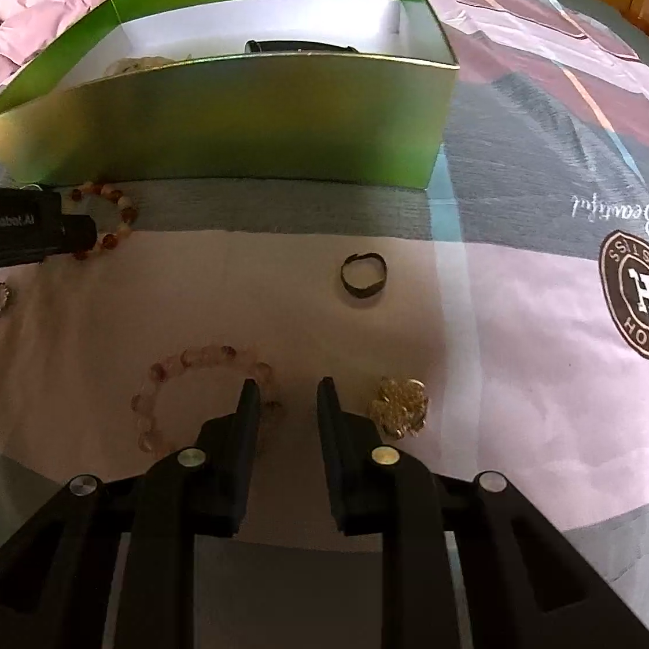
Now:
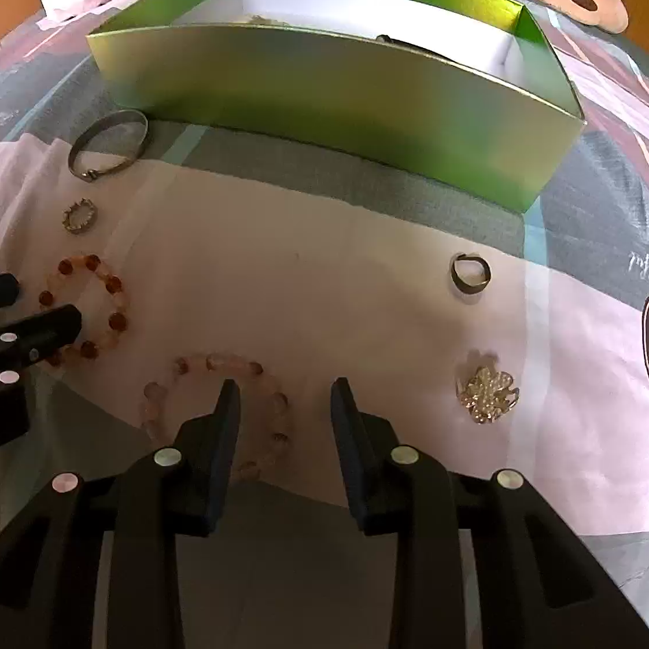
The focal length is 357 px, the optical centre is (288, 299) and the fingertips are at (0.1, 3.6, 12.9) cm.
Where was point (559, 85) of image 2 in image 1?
[434, 37]
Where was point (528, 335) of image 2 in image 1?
[447, 324]
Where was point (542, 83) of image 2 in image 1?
[423, 40]
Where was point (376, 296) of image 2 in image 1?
[261, 323]
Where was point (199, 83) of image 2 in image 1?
[85, 144]
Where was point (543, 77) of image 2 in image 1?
[424, 34]
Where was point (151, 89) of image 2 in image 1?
[44, 162]
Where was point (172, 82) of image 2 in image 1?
[61, 150]
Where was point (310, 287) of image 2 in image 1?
[195, 327]
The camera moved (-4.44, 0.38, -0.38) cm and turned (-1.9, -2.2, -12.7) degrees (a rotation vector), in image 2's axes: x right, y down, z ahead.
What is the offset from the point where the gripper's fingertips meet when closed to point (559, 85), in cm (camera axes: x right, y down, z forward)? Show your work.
Same point in image 1: (434, 37)
Lens distortion: too large to triangulate
Estimated depth ≈ 12.4 cm
Right of the camera ≈ 14.7 cm
Down from the camera ≈ -11.6 cm
Offset = (right, down, depth) - fingertips = (14.7, -11.6, 12.4) - (0.1, 3.6, 12.9) = (14.6, -15.2, -0.5) cm
Between the fingers? no
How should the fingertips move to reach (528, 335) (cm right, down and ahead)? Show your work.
Same point in image 1: (447, 324)
Lens distortion: too large to triangulate
Estimated depth ≈ 13.9 cm
Right of the camera ≈ 11.2 cm
Down from the camera ≈ 1.7 cm
Offset = (right, down, depth) - fingertips = (11.2, 1.7, 13.9) - (0.1, 3.6, 12.9) = (11.1, -1.9, 1.0) cm
Between the fingers? no
